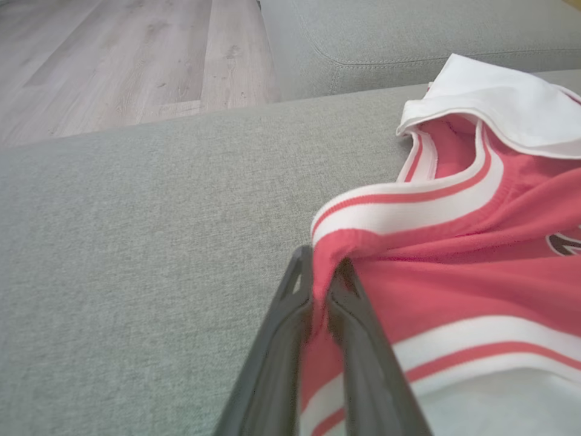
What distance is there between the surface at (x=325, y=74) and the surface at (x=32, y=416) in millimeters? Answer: Around 454 millimetres.
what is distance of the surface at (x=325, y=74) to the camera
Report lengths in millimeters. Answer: About 432 millimetres from the camera.
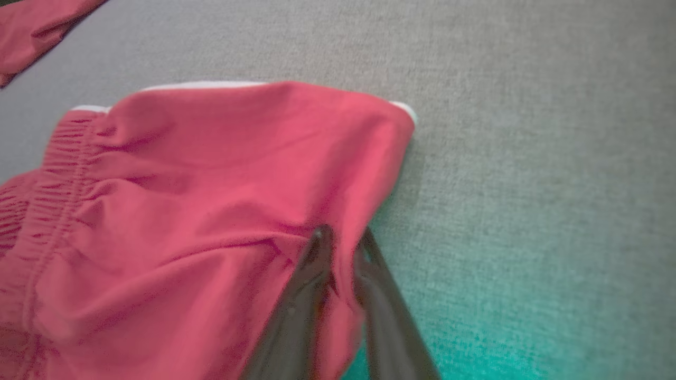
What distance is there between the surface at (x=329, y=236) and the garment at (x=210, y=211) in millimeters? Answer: Around 47 millimetres.
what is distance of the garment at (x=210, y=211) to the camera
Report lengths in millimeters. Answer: About 98 millimetres from the camera.
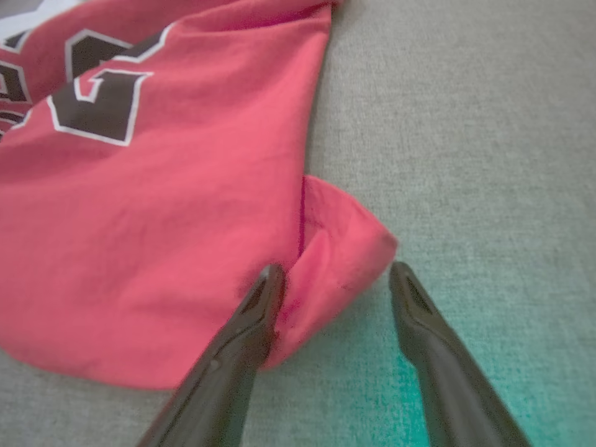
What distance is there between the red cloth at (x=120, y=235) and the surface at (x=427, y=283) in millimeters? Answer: Around 113 millimetres.
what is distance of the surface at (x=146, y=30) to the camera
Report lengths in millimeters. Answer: About 170 millimetres from the camera.
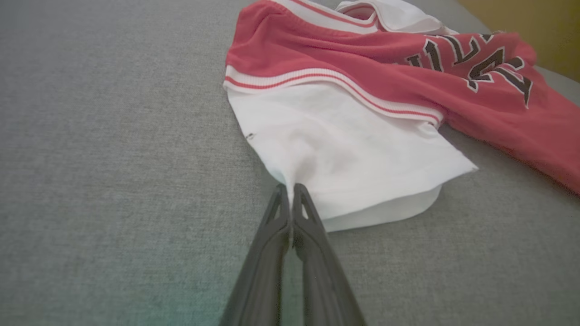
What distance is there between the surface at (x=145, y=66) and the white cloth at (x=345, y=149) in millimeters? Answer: Around 153 millimetres.
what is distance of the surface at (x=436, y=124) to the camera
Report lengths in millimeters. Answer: About 148 millimetres from the camera.
